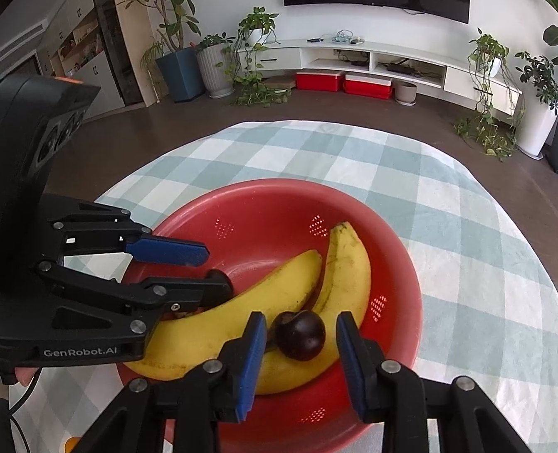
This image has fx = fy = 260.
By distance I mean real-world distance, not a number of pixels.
Prompt: Distance of the spot at x=97, y=150 relative to the spot at x=384, y=188?
Response: about 270.5 cm

Prompt: Can you tell how far the spot at x=202, y=206 is from the camera?
Response: about 19.7 cm

Prompt: Is the spot at x=97, y=150 more in the foreground than the spot at x=420, y=195? Return a boolean.
Response: false

Prompt: Of the spot at x=159, y=152 and the spot at x=384, y=188, which one is farther from the camera?
Response: the spot at x=159, y=152

Prompt: In this image, which is closer: the spot at x=137, y=438 or the spot at x=185, y=124?
Response: the spot at x=137, y=438

Prompt: How far off is the spot at x=202, y=206 from the spot at x=137, y=438?
Response: about 17.3 cm

